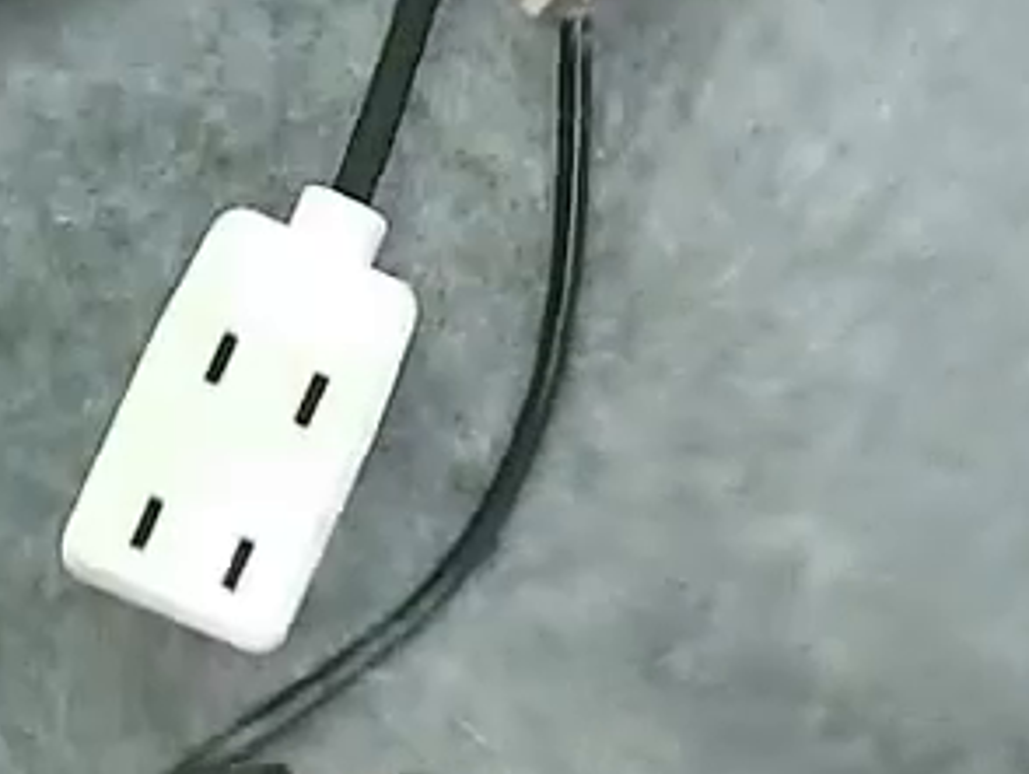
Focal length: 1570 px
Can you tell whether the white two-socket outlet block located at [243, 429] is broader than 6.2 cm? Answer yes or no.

No.

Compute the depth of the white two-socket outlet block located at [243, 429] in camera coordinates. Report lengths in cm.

Around 19.4 cm.

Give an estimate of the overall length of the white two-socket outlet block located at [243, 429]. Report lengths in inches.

Around 2.2 in.

